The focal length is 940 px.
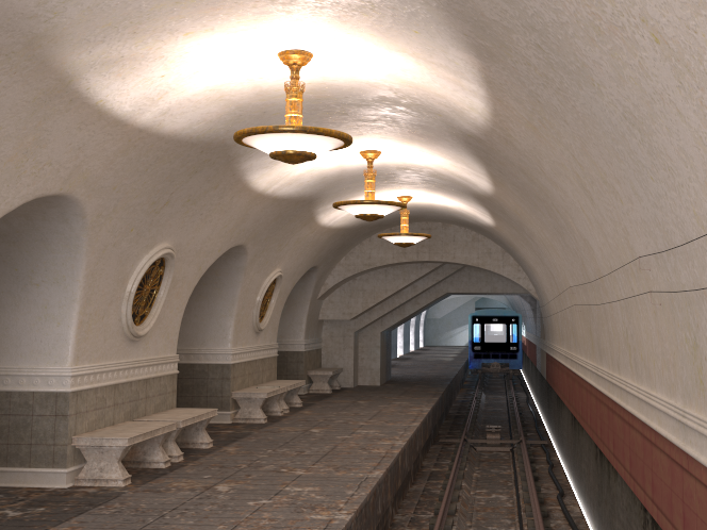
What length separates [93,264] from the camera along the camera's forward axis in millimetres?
10101

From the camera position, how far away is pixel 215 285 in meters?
15.9

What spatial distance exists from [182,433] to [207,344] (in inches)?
127

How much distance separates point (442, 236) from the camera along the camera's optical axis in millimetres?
22188

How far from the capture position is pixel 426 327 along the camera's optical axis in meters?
59.8

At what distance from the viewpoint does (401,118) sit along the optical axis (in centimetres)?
1033

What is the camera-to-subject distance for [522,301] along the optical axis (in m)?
34.3

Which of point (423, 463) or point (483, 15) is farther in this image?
point (423, 463)

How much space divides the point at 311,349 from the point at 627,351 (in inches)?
593

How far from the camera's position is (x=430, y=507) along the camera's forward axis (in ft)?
46.4

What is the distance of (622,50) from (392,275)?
1924 centimetres

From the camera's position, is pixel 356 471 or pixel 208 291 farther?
pixel 208 291

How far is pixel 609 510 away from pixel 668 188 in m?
6.89

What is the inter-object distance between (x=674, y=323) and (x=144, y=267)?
7163 mm

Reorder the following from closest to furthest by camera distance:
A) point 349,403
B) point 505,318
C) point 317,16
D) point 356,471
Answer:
point 317,16 < point 356,471 < point 349,403 < point 505,318

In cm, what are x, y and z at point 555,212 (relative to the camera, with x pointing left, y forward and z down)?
(-209, 968, -54)

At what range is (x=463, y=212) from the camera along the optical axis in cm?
1848

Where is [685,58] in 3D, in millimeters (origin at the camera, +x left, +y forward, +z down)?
(-1223, 3380, -763)

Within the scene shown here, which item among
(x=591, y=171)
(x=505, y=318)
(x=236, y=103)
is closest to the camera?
(x=591, y=171)

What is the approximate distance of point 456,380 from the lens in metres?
29.6

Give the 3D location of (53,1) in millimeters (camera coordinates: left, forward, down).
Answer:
(1911, 6073, -1685)

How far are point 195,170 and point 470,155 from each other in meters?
3.18

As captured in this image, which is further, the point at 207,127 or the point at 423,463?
the point at 423,463
